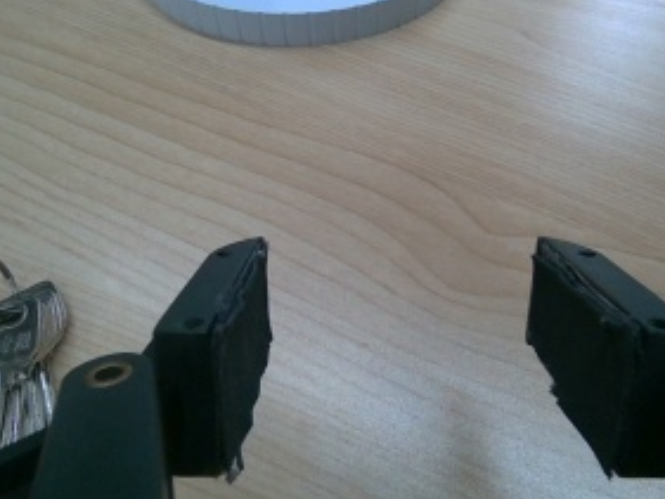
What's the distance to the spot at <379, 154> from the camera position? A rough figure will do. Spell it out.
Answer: Seven inches.
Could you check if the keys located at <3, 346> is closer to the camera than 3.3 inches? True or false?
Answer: False.
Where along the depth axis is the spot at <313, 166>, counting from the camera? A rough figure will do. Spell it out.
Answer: Seven inches.
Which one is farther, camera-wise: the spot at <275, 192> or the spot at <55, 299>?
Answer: The spot at <275, 192>.
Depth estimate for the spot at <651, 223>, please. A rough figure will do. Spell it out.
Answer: Seven inches.
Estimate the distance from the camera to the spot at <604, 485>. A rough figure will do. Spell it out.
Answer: Five inches.
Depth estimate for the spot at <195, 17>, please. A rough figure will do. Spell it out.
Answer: Nine inches.
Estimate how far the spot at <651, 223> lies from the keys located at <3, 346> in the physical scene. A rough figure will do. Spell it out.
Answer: Eight inches.
